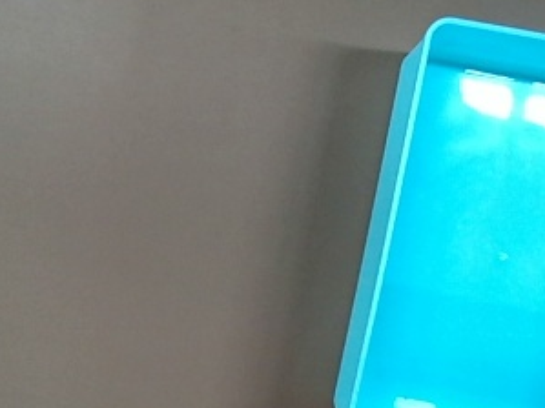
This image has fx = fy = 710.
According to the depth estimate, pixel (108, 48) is 56.1 cm from the camera.
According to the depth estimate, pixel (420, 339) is 60.2 cm from the camera.
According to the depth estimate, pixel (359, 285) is 57.8 cm from the camera.
